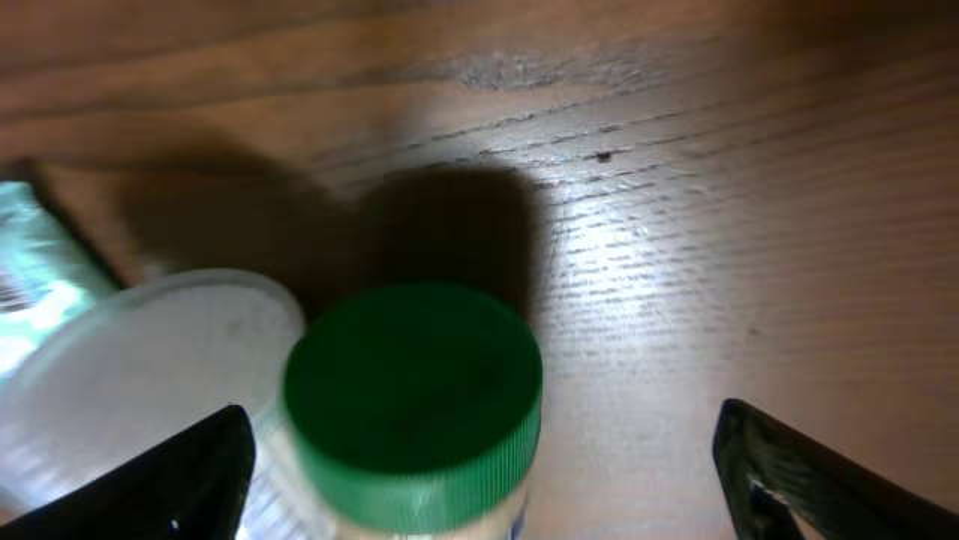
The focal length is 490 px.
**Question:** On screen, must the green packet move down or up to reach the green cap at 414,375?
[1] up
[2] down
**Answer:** 2

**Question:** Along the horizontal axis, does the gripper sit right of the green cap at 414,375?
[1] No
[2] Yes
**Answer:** 2

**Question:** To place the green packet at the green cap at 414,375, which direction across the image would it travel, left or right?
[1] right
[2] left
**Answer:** 1

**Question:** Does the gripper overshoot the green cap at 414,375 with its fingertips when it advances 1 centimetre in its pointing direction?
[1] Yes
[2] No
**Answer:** 2

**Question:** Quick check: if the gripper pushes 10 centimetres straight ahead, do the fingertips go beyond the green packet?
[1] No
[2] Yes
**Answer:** 2

